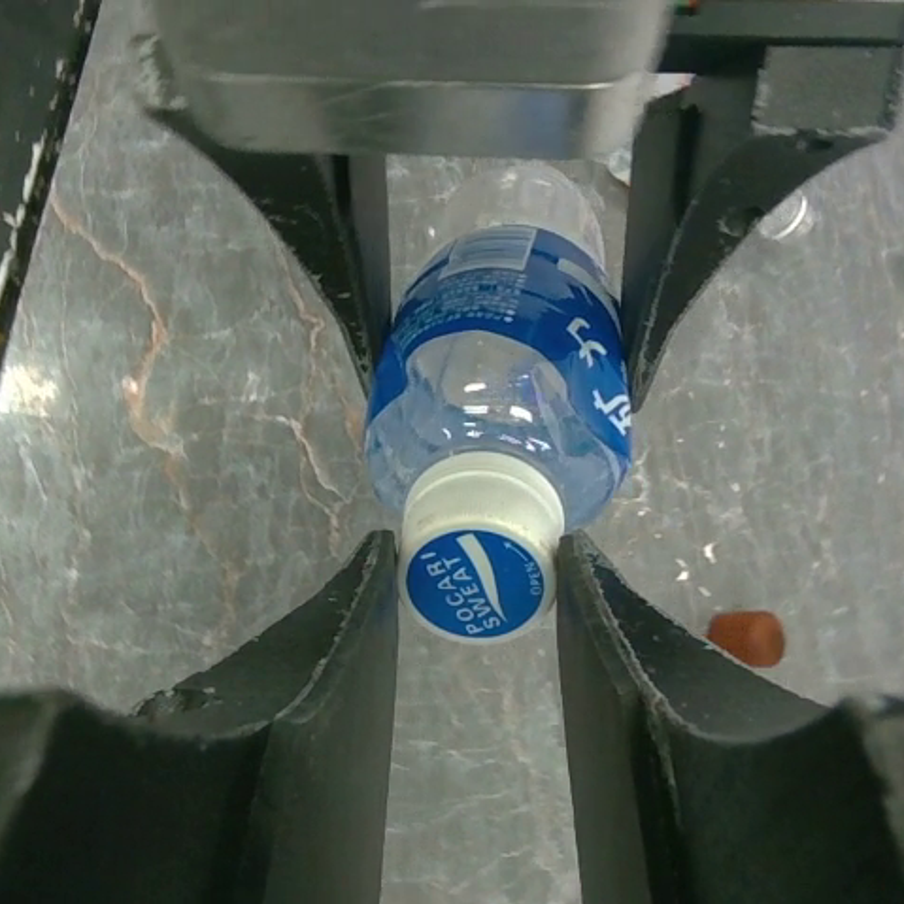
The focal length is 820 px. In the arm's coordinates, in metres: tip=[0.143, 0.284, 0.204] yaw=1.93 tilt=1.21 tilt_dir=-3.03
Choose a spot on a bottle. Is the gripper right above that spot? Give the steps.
Bottle: at (501, 401)
Going straight down, the gripper lands at: (480, 547)
Error right in the picture ~ 0.008 m
Error up in the picture ~ 0.031 m
Picture right, in the arm's axes = (cos(yaw), sin(yaw)) = (cos(1.93), sin(1.93)) = (-0.352, 0.936)
Picture up, in the arm's axes = (-sin(yaw), cos(yaw)) = (-0.936, -0.352)
Move = error right * picture right + error up * picture up = 0.008 * (-0.352, 0.936) + 0.031 * (-0.936, -0.352) = (-0.032, -0.003) m
Target = tip + move = (0.143, 0.284) + (-0.032, -0.003) = (0.111, 0.281) m
Distance to move = sqrt((-0.032)**2 + (-0.003)**2) = 0.032 m
Lined up (within 0.02 m)? 0.032 >= 0.02, so no
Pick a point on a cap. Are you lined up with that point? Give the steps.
Cap: at (484, 508)
Going straight down, the gripper lands at: (480, 547)
Error right in the picture ~ -0.005 m
Error up in the picture ~ 0.005 m
Picture right, in the arm's axes = (cos(yaw), sin(yaw)) = (cos(1.93), sin(1.93)) = (-0.352, 0.936)
Picture up, in the arm's axes = (-sin(yaw), cos(yaw)) = (-0.936, -0.352)
Move = error right * picture right + error up * picture up = -0.005 * (-0.352, 0.936) + 0.005 * (-0.936, -0.352) = (-0.003, -0.006) m
Target = tip + move = (0.143, 0.284) + (-0.003, -0.006) = (0.140, 0.278) m
Distance to move = sqrt((-0.003)**2 + (-0.006)**2) = 0.007 m
Lined up (within 0.02 m)? 0.007 < 0.02, so yes
